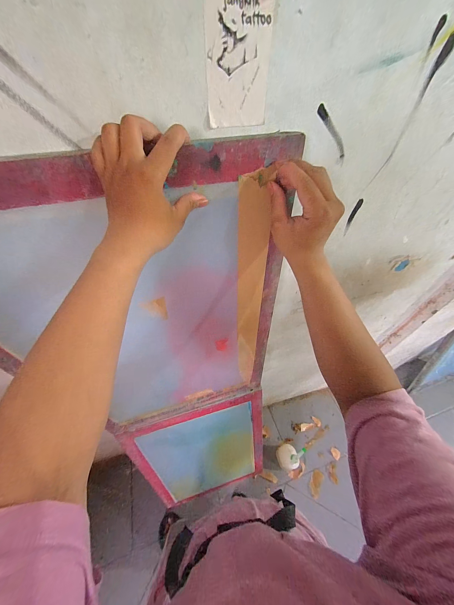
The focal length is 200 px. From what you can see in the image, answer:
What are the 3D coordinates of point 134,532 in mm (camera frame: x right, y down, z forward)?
(-408, 1014, 905)

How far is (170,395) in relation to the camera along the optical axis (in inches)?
21.95

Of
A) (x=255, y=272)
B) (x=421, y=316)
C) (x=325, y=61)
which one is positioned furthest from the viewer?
(x=421, y=316)

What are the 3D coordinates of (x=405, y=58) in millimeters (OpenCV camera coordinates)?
(190, -260, 218)

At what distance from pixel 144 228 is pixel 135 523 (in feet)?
4.364

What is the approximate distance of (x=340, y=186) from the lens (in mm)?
304

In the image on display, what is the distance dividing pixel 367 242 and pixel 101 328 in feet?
1.603

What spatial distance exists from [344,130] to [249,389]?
2.176 feet

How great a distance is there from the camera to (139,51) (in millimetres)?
168

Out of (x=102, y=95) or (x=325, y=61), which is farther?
(x=325, y=61)

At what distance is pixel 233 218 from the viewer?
0.264m

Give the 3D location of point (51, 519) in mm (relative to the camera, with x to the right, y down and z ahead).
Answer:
(-114, 140, 132)

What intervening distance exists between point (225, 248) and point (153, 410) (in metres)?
0.519

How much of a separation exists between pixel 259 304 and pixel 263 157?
23.9cm

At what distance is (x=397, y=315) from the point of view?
768 millimetres

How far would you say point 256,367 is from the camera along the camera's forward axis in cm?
59.0

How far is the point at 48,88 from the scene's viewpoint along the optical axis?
0.552ft

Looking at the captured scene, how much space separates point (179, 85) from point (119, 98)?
5.5cm

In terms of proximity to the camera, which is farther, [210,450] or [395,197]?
[210,450]

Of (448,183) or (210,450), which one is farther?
(210,450)

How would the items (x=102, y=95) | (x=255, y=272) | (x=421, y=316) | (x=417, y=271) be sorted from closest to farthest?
1. (x=102, y=95)
2. (x=255, y=272)
3. (x=417, y=271)
4. (x=421, y=316)

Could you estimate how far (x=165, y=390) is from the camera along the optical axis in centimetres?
53.7

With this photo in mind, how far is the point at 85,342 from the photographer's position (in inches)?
6.34
